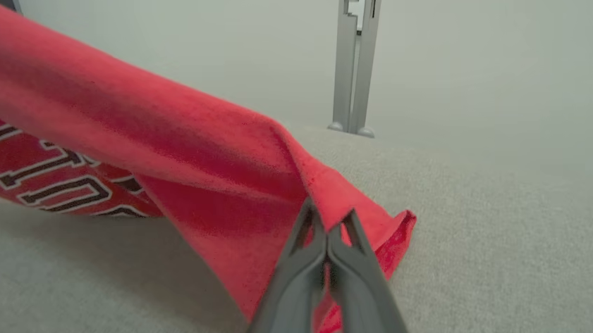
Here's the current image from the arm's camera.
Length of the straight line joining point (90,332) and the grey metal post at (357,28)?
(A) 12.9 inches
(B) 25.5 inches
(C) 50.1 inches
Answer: (B) 25.5 inches
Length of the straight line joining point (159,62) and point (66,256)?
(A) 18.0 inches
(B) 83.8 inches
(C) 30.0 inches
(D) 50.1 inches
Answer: (C) 30.0 inches
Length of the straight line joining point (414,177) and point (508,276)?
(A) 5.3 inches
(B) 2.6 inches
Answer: (A) 5.3 inches
